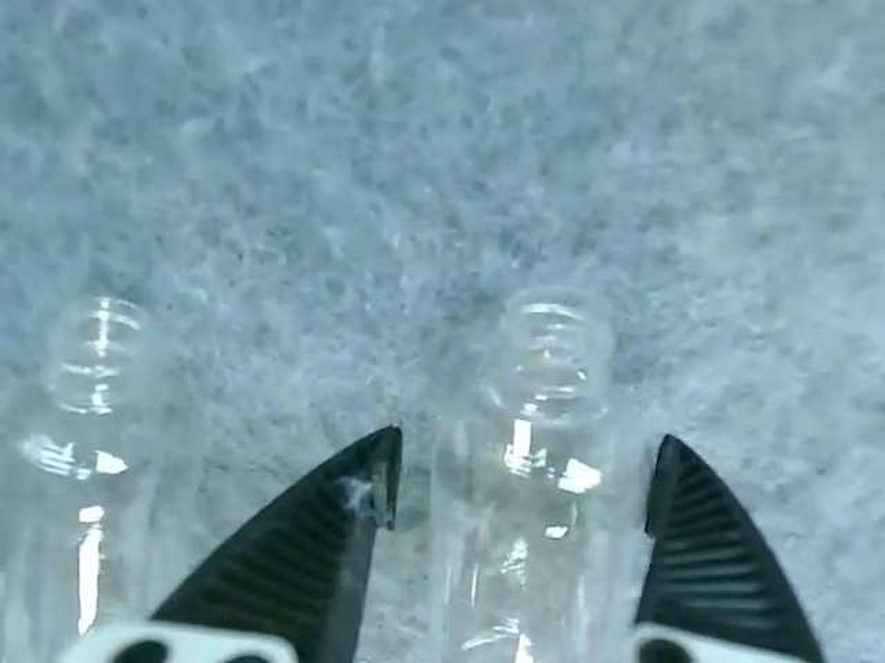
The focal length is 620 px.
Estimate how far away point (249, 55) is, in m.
0.110
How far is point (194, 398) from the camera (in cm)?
14.4
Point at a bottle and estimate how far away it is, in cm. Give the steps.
Position in the image: (533, 503)
Edges: (432, 474), (628, 476)
Size in the image = √((628 − 432)² + (476 − 474)²) = 196 px
Physical size ≈ 4.5 cm
Depth = focal length × physical size / size in the image = 620 × 4.5 / 196 = 14.2 cm
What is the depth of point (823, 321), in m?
0.123
